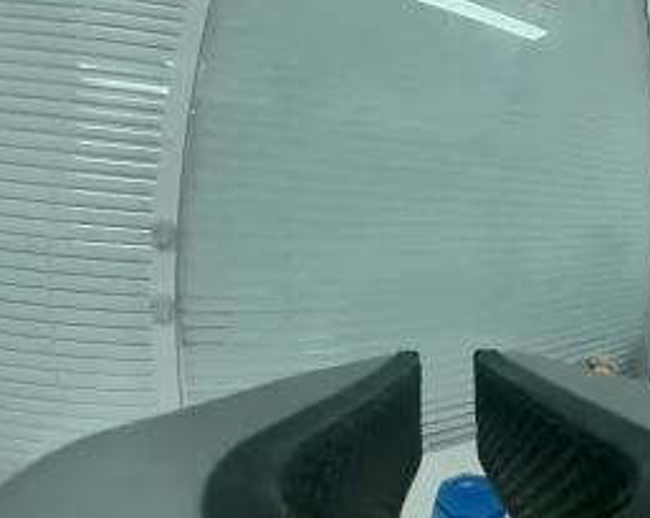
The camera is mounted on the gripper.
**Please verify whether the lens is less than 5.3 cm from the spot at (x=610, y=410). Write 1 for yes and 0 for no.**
0

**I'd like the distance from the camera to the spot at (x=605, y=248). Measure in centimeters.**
Approx. 69.2 cm.

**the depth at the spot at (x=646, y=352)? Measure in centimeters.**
Approx. 77.3 cm.

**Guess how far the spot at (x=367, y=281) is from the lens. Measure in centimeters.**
Approx. 58.3 cm.

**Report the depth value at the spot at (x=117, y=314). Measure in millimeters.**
Approx. 508 mm.

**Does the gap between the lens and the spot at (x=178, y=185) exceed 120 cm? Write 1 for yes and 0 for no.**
0

